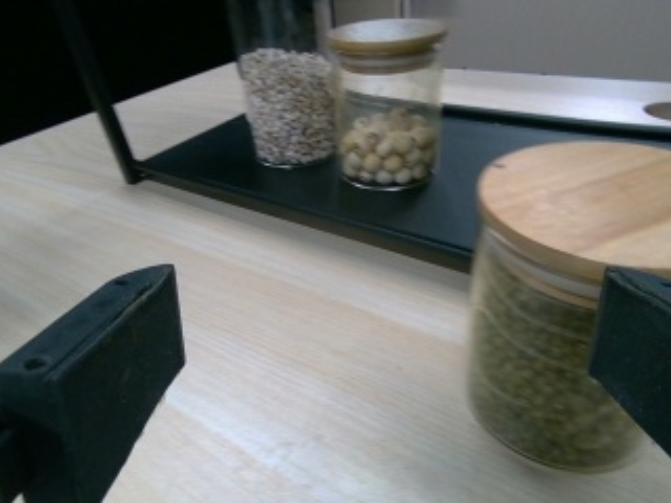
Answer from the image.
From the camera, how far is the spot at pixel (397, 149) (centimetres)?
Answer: 27 cm from the camera.
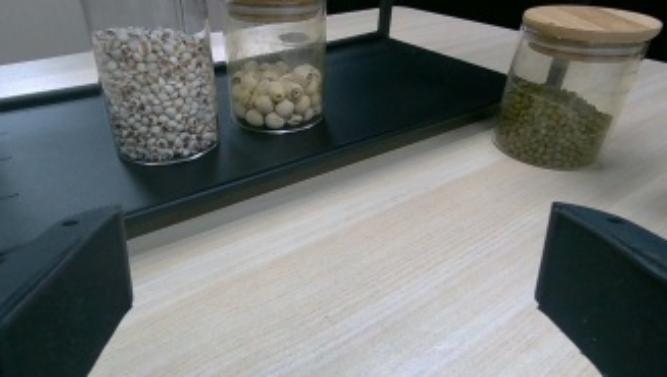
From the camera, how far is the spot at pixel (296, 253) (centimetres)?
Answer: 21 cm from the camera.
